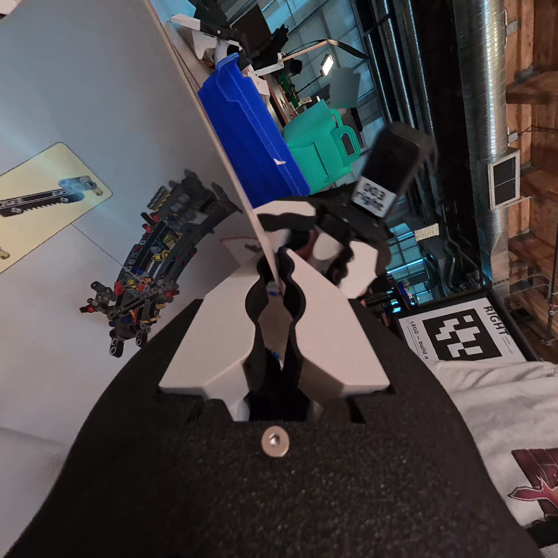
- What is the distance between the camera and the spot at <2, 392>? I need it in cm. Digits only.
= 10.2
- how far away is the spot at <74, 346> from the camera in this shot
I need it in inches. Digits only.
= 5.1
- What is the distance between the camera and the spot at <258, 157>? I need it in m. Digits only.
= 0.307
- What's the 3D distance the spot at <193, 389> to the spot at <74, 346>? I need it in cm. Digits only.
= 11.2
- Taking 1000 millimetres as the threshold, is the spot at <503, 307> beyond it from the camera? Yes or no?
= No
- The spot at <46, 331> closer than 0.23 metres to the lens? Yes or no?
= Yes
